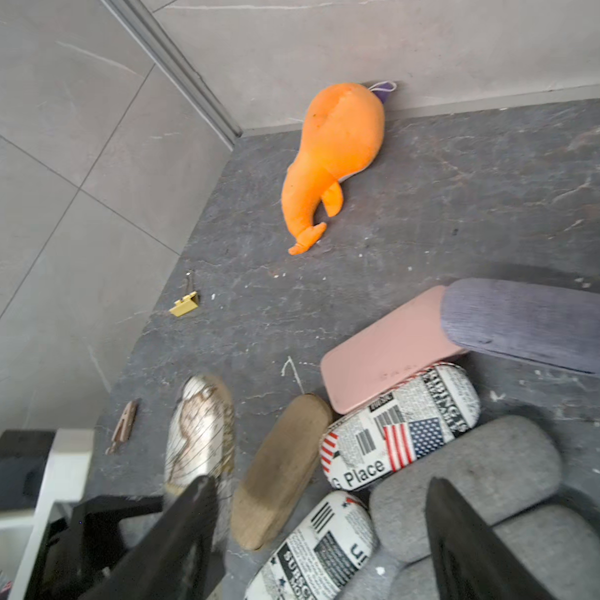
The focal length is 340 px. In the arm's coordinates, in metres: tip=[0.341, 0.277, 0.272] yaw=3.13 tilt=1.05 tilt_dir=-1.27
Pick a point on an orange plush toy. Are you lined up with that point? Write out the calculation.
Orange plush toy: pixel (340, 140)
Spot straight below the gripper: (462, 498)
Gap right in the picture ≈ -0.072 m
Gap up in the picture ≈ 0.387 m
Picture right, in the arm's axes = (cos(yaw), sin(yaw)) = (cos(3.13), sin(3.13)) = (-1.000, 0.012)
Picture up, in the arm's axes = (-sin(yaw), cos(yaw)) = (-0.012, -1.000)
Move = gap right × picture right + gap up × picture up = -0.072 × (-1.000, 0.012) + 0.387 × (-0.012, -1.000) = (0.067, -0.388) m
New position = tip + move = (0.341, 0.277) + (0.067, -0.388) = (0.408, -0.111) m
Length of the move = √(0.067² + (-0.388)²) = 0.394 m
Lined up (within 0.02 m)? 0.394 ≥ 0.02, so no
